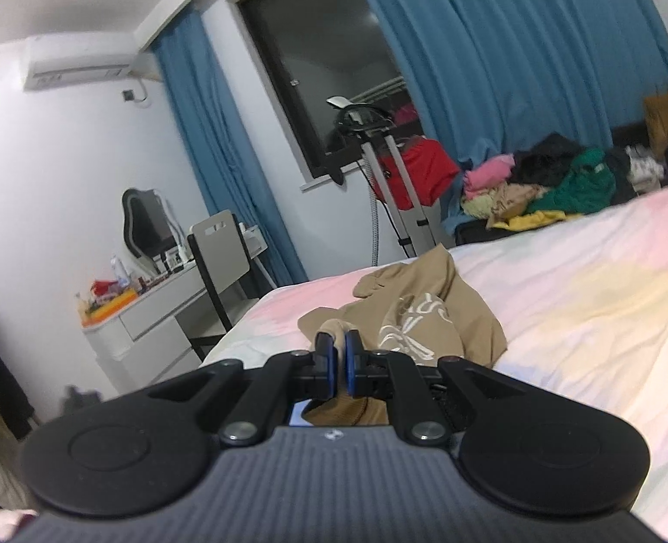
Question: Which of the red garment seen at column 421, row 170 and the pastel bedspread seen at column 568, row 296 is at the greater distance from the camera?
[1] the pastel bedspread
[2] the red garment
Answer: 2

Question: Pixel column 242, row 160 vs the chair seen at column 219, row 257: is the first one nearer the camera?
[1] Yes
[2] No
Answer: 2

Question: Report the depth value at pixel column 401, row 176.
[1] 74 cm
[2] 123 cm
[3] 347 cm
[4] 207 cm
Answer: 2

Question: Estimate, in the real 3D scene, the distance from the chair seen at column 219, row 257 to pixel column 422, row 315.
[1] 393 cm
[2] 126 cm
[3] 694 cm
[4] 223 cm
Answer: 2

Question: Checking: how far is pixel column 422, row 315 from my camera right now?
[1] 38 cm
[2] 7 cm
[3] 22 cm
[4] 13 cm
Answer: 1

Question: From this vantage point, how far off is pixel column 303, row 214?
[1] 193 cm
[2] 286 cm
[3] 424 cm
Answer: 1

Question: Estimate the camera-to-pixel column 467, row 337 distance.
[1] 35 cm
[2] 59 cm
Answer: 1

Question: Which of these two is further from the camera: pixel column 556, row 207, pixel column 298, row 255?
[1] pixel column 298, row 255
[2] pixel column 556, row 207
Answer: 1

